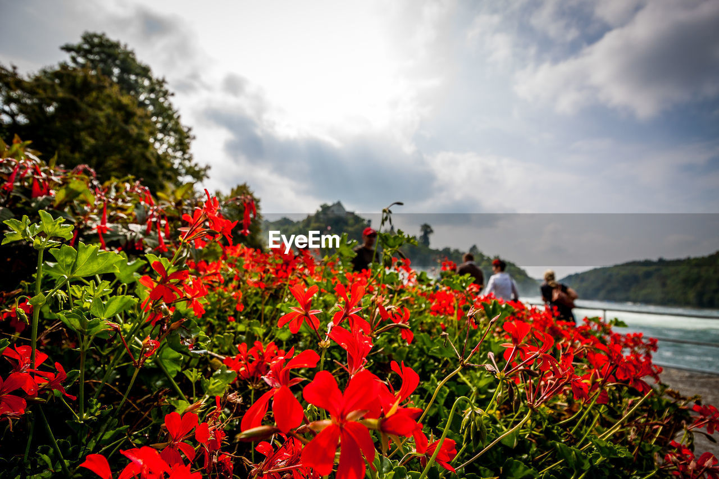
So how far away from us is the flower stem at (x=36, y=309) in this picture? About 33.7 cm from the camera.
the depth at the green leaf at (x=83, y=261)? Its depth is about 37.6 cm.
How far off is the point at (x=84, y=260) from whoever took this picture? I'd estimate 37.6 cm.
For the log: distance between the flower stem at (x=36, y=309) and the green leaf at (x=83, y=261)? I'd say 5.7 cm.
